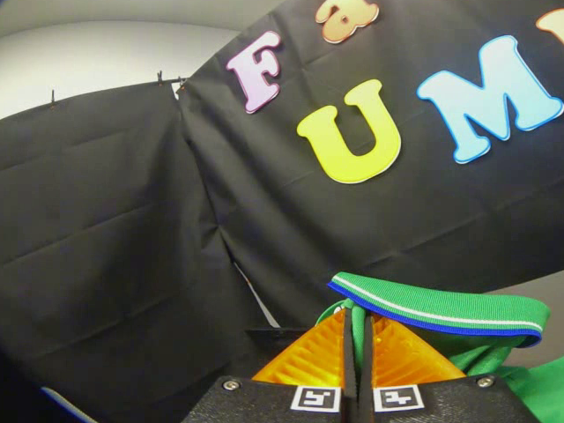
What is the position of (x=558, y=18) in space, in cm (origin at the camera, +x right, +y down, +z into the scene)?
(68.6, -60.8, 31.3)

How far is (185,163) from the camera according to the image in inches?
43.60

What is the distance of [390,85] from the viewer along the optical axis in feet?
2.351

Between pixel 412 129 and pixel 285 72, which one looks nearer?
pixel 412 129

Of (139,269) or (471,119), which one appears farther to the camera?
(139,269)

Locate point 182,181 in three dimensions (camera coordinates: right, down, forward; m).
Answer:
(-0.392, -0.124, 1.077)

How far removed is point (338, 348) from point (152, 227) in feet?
3.169

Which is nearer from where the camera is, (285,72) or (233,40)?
(285,72)

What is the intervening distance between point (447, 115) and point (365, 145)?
0.845 feet

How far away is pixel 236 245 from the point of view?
40.24 inches

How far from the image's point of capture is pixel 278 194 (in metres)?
0.947

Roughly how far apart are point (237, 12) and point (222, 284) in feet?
8.072

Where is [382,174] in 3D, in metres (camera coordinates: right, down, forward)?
(0.278, -0.120, 0.768)

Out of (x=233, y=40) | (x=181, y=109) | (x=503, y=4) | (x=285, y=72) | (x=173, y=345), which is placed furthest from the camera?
(x=181, y=109)

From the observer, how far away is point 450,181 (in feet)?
2.152

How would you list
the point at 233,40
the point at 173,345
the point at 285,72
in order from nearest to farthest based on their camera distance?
the point at 173,345, the point at 285,72, the point at 233,40

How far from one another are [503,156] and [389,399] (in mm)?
745

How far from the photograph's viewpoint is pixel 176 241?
0.977m

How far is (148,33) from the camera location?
66.78 inches

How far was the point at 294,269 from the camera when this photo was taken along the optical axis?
94.1 cm

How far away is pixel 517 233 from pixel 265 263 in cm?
78.7

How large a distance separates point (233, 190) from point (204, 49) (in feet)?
5.571

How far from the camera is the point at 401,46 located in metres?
0.664
